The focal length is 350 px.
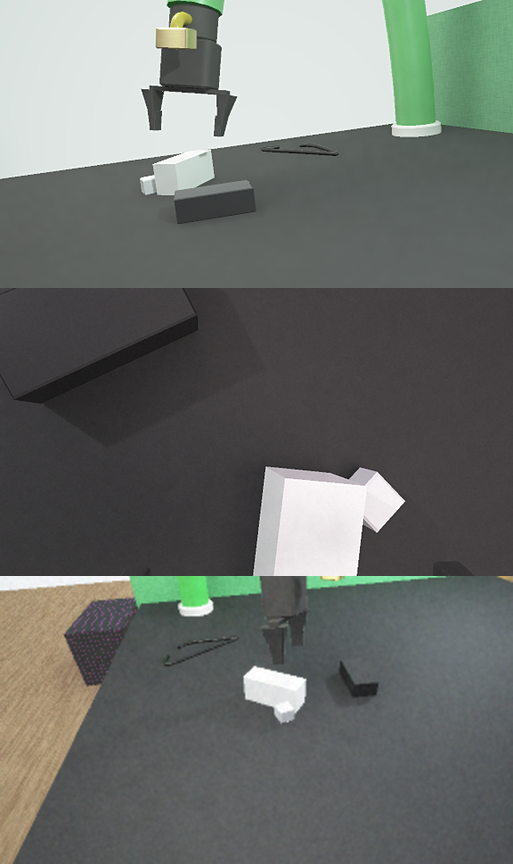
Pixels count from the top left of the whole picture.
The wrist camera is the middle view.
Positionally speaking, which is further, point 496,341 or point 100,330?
point 496,341

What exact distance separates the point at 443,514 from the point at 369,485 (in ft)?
0.210

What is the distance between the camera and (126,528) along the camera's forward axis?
170 mm

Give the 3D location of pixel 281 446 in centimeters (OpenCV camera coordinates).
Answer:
(1.3, 0.7, 18.2)

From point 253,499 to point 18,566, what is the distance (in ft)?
0.375

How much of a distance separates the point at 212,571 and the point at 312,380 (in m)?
0.112

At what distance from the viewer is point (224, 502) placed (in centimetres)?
17.7

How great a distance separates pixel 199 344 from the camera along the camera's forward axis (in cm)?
17.4

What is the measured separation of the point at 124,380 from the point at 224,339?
0.175 feet

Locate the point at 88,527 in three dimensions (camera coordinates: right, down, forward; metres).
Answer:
(-0.081, 0.046, 0.167)

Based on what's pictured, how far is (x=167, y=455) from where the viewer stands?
17.2 centimetres

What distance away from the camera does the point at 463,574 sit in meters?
0.096

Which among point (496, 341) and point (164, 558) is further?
point (496, 341)

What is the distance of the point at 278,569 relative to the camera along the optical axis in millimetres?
139

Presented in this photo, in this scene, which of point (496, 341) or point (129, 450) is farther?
point (496, 341)

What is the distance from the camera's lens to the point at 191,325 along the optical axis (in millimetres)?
160

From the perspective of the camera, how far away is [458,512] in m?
0.199
